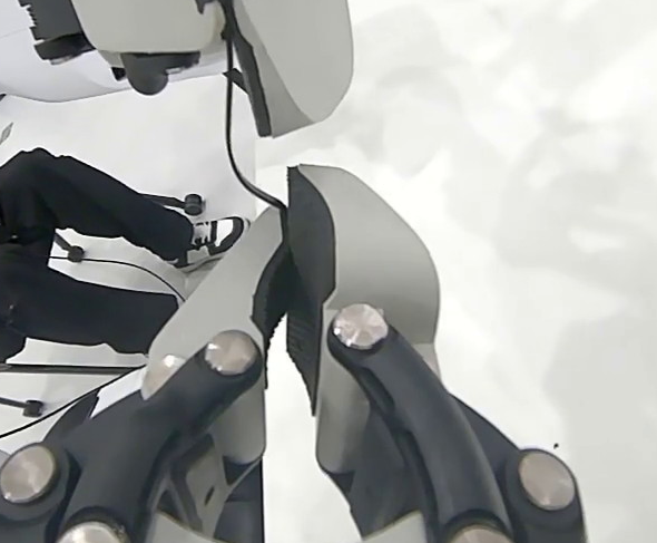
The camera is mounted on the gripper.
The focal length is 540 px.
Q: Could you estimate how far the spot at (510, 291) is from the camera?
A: 26.0 cm
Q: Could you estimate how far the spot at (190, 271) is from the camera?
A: 123.7 cm
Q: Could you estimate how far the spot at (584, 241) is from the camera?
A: 24.5 cm
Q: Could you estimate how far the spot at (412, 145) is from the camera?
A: 31.5 cm
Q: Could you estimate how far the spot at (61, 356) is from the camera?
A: 124.8 cm
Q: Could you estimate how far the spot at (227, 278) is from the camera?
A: 10.1 cm
